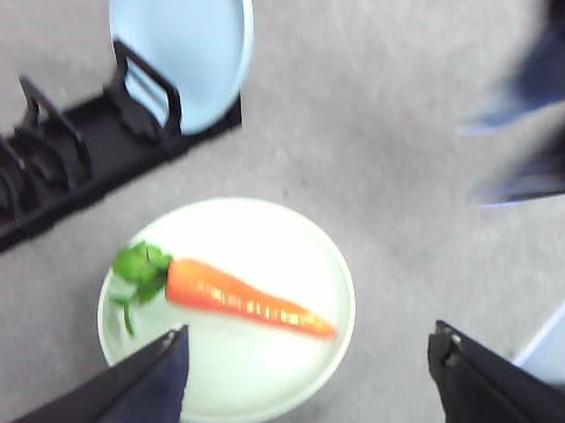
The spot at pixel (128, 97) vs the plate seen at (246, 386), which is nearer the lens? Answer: Going with the plate seen at (246, 386).
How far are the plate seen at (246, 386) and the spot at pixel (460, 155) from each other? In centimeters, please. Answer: Best guess: 33.0 cm.
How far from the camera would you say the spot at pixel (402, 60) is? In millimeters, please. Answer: 659 mm from the camera.
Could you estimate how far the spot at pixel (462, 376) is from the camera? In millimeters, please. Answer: 107 mm from the camera.
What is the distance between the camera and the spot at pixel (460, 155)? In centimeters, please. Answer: Depth: 55.9 cm.
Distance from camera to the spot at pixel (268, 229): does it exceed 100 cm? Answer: No.
